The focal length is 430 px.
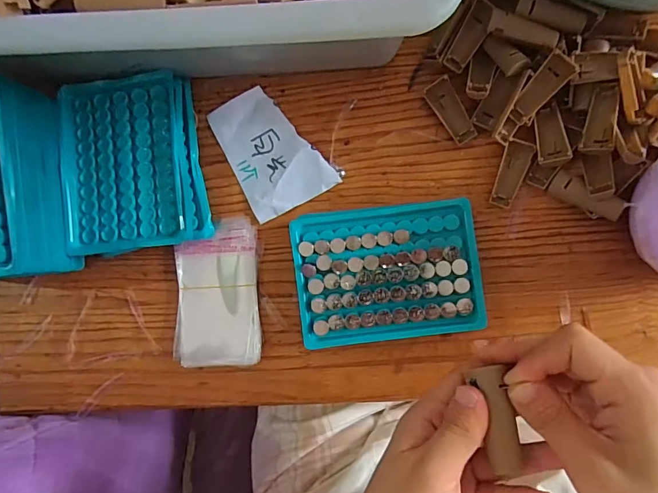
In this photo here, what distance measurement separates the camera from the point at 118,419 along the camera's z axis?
387 mm

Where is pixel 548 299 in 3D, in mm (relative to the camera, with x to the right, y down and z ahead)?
(164, 40, 315)

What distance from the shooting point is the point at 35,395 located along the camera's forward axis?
0.36m

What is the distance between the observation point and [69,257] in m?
0.34

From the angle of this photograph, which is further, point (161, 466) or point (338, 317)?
point (161, 466)

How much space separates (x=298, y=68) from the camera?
0.34 metres

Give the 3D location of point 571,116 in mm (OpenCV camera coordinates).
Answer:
(177, -94, 311)

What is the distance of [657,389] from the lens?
0.17m

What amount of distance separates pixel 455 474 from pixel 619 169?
0.24 meters

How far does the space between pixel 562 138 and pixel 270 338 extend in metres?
0.26

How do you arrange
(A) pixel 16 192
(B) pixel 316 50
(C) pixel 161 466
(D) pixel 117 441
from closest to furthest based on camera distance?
(A) pixel 16 192, (B) pixel 316 50, (D) pixel 117 441, (C) pixel 161 466

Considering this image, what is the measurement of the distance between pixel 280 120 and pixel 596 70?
232 millimetres

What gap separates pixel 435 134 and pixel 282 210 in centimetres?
13.2

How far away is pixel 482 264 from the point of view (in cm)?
32.5

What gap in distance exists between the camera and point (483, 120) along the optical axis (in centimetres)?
32.2

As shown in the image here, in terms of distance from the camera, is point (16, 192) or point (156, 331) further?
point (156, 331)

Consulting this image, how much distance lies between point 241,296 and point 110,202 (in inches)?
4.78

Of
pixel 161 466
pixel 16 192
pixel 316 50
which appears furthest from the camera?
pixel 161 466

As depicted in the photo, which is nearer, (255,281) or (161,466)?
(255,281)

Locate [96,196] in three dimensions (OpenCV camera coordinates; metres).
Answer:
(-0.175, -0.038, 0.340)

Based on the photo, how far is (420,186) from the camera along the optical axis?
0.33 m

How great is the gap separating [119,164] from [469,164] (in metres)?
0.27

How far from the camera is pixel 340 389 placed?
0.34 meters
